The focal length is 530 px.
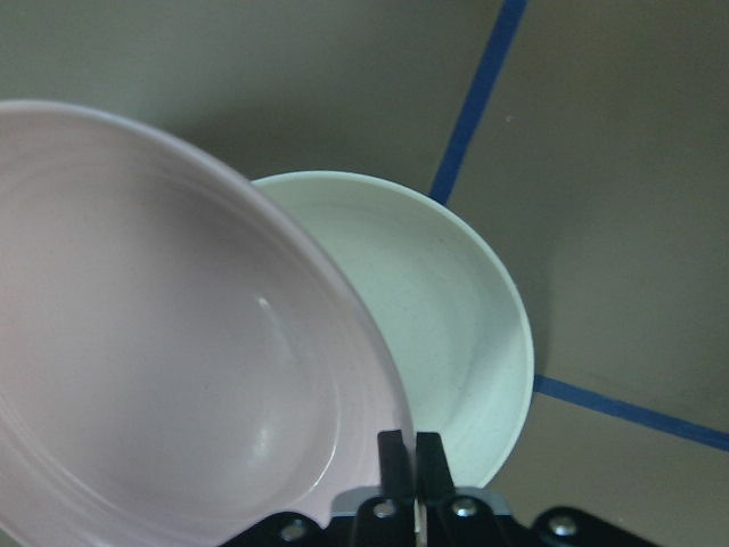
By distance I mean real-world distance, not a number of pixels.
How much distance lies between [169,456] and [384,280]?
0.400 feet

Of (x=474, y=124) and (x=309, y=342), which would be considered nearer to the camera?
(x=309, y=342)

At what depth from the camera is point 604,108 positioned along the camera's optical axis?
241 mm

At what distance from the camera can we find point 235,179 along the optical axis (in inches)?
6.32

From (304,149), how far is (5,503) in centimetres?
19.1

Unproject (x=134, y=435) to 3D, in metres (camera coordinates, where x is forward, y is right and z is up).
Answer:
(0.207, -0.091, -0.063)

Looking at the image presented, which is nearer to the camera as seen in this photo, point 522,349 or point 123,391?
point 123,391

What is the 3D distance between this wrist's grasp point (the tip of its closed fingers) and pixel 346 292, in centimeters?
5.7

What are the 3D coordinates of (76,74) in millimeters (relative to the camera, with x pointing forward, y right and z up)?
(245, -135, 93)

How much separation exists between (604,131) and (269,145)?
15.6 centimetres

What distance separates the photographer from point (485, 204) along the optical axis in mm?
255

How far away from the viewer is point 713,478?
11.61 inches

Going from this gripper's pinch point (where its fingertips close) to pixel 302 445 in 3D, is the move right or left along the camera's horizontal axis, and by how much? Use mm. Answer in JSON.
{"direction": "left", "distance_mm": 37}

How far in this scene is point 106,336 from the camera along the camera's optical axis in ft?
0.633

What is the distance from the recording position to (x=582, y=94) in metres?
0.240

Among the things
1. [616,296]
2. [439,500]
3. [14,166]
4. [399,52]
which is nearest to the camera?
[439,500]

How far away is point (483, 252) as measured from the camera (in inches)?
9.24

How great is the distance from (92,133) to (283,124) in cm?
10.8

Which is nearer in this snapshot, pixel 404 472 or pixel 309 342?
pixel 404 472

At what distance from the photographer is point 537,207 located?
10.05 inches

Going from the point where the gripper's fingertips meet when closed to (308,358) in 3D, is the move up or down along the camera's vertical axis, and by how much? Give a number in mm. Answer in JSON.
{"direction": "up", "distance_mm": 28}

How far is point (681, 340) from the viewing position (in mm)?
272

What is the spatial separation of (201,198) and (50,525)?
0.149 m

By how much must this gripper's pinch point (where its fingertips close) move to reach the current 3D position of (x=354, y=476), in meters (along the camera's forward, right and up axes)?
(0.028, -0.017, -0.014)

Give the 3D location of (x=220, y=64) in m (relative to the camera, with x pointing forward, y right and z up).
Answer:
(0.242, -0.067, 0.097)

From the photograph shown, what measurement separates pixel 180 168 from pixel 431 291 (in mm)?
139

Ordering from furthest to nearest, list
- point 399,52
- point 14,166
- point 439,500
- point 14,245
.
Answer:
point 399,52 > point 14,245 > point 14,166 > point 439,500
